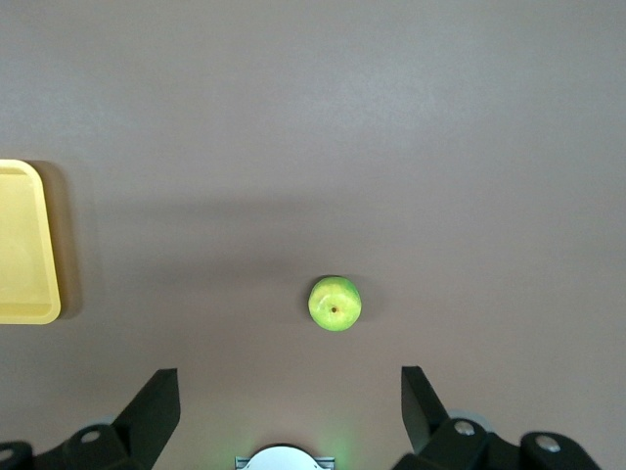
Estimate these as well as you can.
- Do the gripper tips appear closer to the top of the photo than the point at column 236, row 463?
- yes
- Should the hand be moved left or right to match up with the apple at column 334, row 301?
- right
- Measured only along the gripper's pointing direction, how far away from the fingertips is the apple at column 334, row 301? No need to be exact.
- 39 cm
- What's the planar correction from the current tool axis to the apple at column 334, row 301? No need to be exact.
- 4 cm to the right and 8 cm down
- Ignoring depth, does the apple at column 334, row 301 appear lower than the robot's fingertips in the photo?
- no
